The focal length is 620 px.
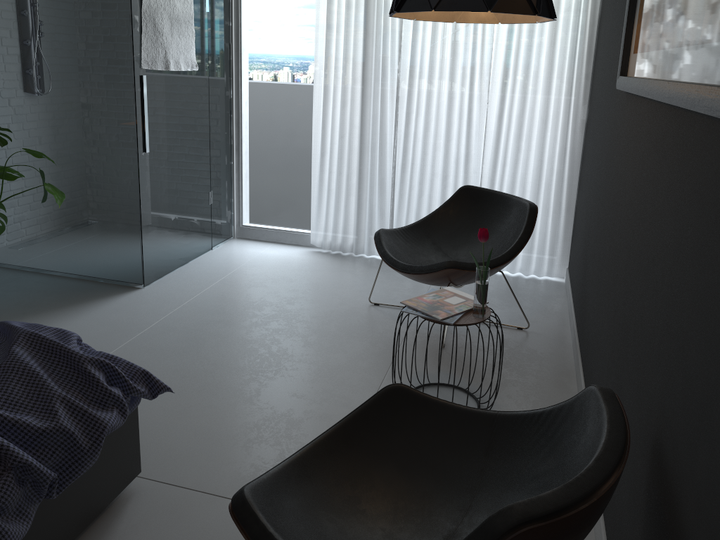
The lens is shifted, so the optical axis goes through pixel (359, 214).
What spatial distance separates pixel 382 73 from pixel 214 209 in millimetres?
1570

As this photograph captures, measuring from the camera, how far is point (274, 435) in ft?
7.78

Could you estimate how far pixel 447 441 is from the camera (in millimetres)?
1750

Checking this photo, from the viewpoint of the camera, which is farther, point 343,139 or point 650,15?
point 343,139

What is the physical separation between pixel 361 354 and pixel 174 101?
6.60ft

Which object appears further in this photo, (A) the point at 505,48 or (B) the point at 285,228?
(B) the point at 285,228

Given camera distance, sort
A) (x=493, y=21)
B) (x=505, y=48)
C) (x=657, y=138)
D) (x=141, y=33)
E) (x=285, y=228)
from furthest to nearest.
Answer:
(x=285, y=228) > (x=505, y=48) > (x=141, y=33) > (x=493, y=21) > (x=657, y=138)

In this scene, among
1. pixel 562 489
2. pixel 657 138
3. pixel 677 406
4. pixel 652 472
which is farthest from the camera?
pixel 657 138

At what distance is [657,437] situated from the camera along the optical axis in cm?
133

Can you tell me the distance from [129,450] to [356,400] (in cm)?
97

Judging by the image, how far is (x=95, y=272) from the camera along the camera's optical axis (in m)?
3.87

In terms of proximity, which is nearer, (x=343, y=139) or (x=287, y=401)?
(x=287, y=401)

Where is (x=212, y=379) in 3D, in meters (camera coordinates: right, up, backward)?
(-0.66, -0.73, -2.76)

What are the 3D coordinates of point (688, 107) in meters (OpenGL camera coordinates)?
(0.65, 0.21, -1.22)

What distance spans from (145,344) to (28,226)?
1463 mm

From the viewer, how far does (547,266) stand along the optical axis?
4250 millimetres

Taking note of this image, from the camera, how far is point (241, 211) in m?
4.86

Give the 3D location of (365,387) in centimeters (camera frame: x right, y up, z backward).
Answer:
(3, -77, -275)

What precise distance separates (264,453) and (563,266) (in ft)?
8.67

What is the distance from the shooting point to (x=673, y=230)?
1.38 m

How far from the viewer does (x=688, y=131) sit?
53.0 inches

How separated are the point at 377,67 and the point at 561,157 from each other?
136cm

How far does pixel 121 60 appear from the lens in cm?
349
